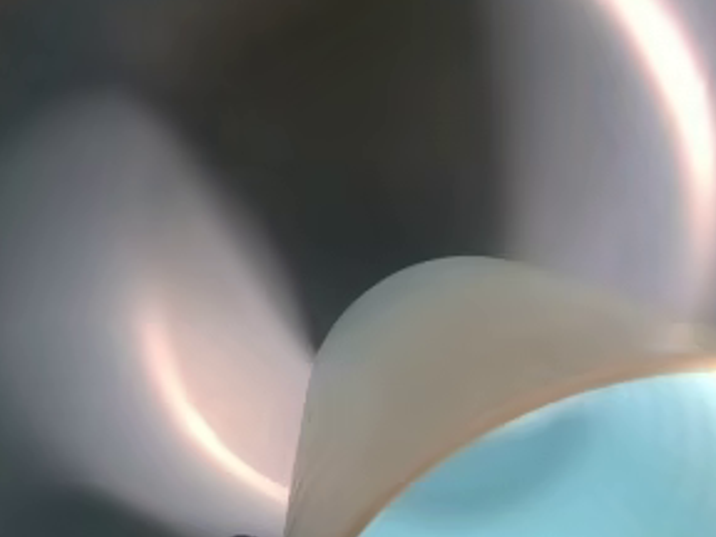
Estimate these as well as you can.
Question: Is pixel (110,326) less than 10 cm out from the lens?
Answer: no

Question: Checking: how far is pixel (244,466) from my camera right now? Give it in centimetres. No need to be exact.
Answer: Somewhere near 18 cm.

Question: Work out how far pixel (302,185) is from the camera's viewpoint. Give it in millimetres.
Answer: Roughly 177 mm.

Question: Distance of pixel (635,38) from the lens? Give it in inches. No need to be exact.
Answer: 7 in, roughly.

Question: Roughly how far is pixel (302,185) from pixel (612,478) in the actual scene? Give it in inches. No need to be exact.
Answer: Somewhere around 3 in.

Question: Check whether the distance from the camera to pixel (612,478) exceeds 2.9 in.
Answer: yes

